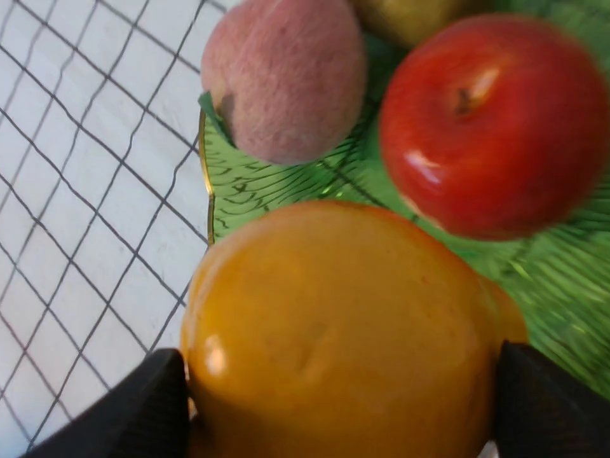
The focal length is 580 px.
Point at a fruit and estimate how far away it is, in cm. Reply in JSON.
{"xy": [497, 116], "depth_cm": 18.5}
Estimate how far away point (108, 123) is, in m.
0.375
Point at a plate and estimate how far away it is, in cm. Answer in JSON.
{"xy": [607, 278], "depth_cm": 21.6}
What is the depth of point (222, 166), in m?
0.302
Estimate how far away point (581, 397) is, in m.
0.091
